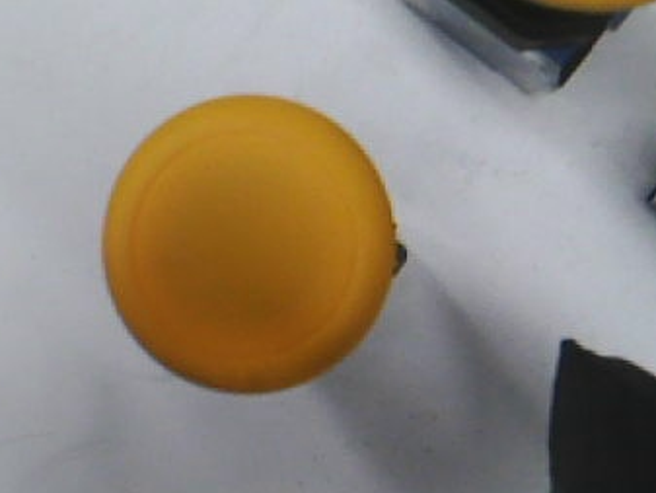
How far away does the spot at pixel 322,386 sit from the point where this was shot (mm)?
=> Roughly 197 mm.
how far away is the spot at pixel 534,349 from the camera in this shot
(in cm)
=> Roughly 19.6 cm.
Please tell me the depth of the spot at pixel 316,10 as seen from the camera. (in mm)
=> Roughly 195 mm.
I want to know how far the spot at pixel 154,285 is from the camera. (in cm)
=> Roughly 12.2 cm.
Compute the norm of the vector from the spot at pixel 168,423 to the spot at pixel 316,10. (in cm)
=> Roughly 9.1 cm.
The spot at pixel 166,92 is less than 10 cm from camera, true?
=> No.
